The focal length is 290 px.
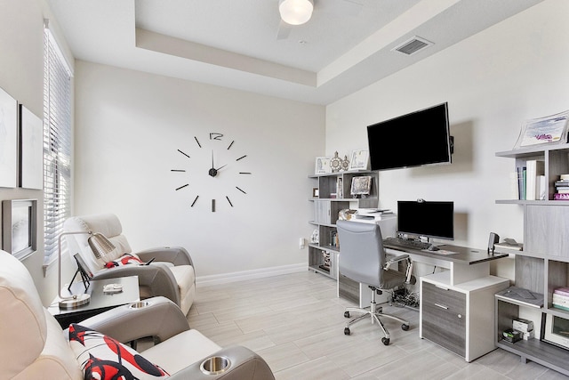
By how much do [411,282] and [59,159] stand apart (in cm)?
378

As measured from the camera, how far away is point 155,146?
12.0 ft

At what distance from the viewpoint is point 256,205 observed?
14.1ft

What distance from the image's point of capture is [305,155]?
470 centimetres

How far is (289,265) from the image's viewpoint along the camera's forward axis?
453 centimetres

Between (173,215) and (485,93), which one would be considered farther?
(173,215)

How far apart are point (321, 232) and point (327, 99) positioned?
2.04 meters

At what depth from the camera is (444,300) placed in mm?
2316

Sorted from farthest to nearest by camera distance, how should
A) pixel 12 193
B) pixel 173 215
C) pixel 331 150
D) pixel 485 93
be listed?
1. pixel 331 150
2. pixel 173 215
3. pixel 485 93
4. pixel 12 193

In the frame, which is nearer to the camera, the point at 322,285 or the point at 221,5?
the point at 221,5

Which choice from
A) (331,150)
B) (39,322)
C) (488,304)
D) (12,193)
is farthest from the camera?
(331,150)

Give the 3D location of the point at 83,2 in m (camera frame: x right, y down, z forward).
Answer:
(-1.58, -1.47, 2.30)

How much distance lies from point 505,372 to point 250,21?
139 inches

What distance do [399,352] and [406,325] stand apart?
1.35ft

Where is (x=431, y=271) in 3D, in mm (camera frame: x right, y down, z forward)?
(1564, 869, 3127)

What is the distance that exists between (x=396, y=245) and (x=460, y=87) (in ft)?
5.47

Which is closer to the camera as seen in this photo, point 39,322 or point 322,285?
point 39,322

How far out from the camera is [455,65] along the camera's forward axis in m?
2.92

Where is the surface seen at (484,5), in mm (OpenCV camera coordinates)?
(1584, -1454, 2324)

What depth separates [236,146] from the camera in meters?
4.15

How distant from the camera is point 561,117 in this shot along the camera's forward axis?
2.02 meters

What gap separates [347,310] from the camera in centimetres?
288

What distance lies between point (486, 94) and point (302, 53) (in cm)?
196
